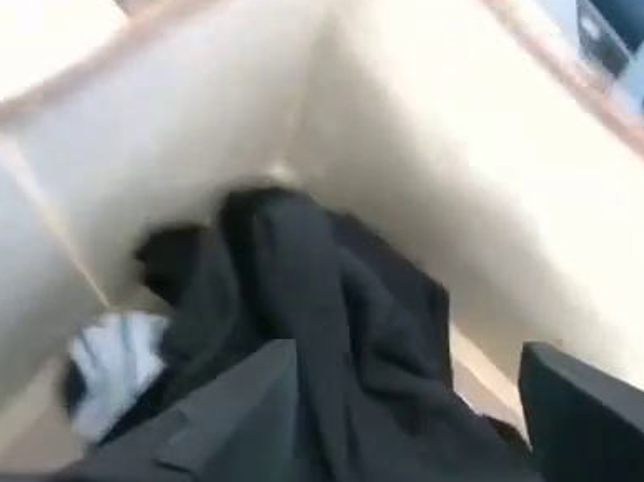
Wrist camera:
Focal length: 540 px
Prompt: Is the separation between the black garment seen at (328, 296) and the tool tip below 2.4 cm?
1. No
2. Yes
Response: 1

